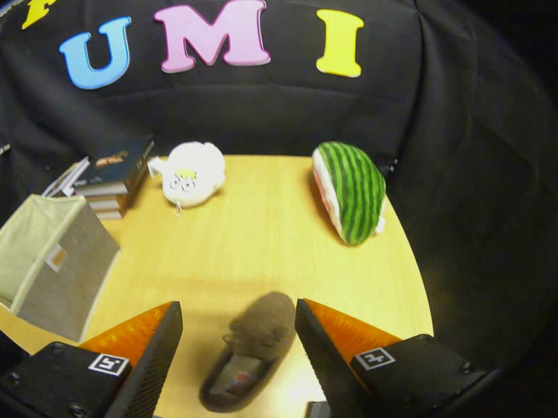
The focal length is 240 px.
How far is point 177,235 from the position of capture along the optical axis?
0.476 metres

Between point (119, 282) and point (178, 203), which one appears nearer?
point (119, 282)

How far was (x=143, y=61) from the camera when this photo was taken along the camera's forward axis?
562mm

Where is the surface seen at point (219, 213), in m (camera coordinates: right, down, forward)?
(-0.137, 0.012, 0.537)

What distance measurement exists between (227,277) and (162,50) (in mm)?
827

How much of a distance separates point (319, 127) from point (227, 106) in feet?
1.155

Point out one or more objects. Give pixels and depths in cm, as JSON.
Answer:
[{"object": "pale wooden worktop", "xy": [247, 245], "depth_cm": 46.6}, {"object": "white round plush toy", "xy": [191, 173], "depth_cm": 51.0}, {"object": "green-striped watermelon-slice plush", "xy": [353, 191], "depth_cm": 45.0}, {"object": "grey-beige fabric storage box", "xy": [50, 264], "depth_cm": 21.7}, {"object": "brown fuzzy slipper-style shoe", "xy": [250, 353], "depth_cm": 24.8}]

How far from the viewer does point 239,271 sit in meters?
0.416

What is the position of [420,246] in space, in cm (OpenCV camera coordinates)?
(62.6, 18.0, 89.2)

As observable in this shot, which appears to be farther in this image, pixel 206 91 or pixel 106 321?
pixel 206 91

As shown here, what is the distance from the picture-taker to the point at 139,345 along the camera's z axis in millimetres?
76

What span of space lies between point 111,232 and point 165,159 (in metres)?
0.385

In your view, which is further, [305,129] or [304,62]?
[305,129]

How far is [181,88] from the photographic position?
676 millimetres

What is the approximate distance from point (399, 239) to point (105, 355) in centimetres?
55.0

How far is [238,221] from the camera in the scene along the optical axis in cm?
51.7

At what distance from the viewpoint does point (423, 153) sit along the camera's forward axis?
2.700 ft

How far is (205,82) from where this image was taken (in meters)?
0.673
